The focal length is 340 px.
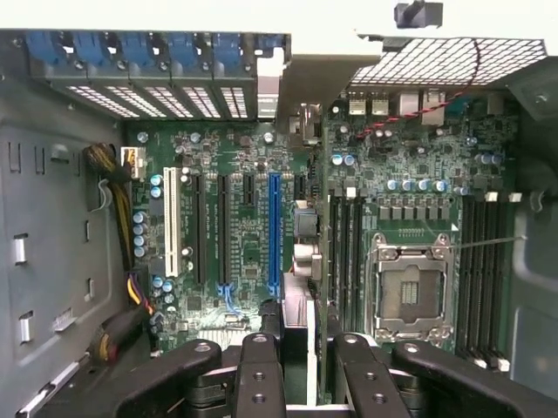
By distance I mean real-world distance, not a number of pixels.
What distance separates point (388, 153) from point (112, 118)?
0.219 metres

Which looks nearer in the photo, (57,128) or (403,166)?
(57,128)

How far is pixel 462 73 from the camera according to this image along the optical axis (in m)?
0.215

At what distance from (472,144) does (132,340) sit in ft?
1.007

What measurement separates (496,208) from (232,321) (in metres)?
0.243

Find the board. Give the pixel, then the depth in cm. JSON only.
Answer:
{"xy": [236, 157], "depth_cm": 27.8}

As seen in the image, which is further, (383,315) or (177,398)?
(383,315)

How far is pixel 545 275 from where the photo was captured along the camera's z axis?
26.5 centimetres

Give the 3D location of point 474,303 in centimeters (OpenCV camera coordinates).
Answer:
(17.0, 7.8, 29.3)

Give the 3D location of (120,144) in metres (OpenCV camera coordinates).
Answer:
(-0.125, -0.055, 0.272)

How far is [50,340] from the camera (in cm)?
18.1

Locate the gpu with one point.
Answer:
(302, 252)

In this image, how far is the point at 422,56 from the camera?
18.9 centimetres

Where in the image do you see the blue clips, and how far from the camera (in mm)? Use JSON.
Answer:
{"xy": [175, 48], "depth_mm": 153}

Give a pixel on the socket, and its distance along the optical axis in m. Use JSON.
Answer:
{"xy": [410, 292], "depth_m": 0.291}

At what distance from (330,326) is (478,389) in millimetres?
49

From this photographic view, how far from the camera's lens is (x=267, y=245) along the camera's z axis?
28.4 cm

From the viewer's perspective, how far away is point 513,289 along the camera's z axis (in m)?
0.296

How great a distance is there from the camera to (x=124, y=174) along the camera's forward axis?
0.720ft

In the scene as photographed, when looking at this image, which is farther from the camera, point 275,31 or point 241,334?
point 241,334

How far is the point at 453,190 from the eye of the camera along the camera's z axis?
11.33 inches
